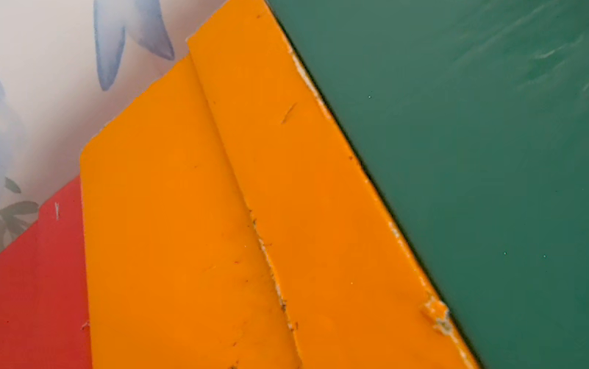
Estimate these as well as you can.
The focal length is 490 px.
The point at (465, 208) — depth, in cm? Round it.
14 cm

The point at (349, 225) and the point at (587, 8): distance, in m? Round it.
0.08 m

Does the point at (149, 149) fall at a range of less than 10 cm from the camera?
Nope

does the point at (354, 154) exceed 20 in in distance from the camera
Nope

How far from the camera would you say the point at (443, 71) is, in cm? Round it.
16 cm

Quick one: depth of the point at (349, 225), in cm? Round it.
15 cm

